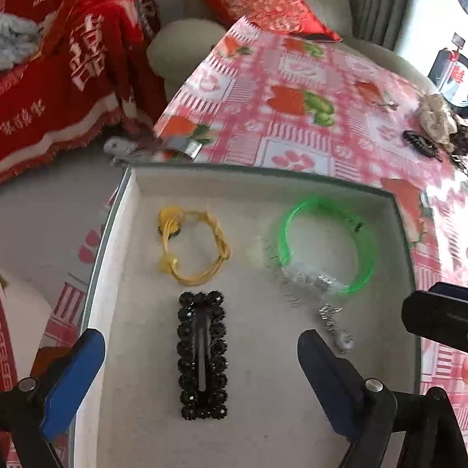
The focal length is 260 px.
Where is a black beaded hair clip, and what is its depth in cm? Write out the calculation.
Position in the image: (201, 331)
Opposite edges: (179, 356), (223, 354)
Size in pixels = sqrt((223 - 179)^2 + (356 - 354)^2) = 44 px
Actual size: about 2.6 cm
Depth = focal length * actual size / size in pixels = 260 * 2.6 / 44 = 15.4 cm
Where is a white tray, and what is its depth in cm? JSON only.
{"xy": [139, 460], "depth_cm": 12.5}
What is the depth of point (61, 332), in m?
0.154
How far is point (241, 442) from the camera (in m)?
0.127
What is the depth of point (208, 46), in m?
0.454
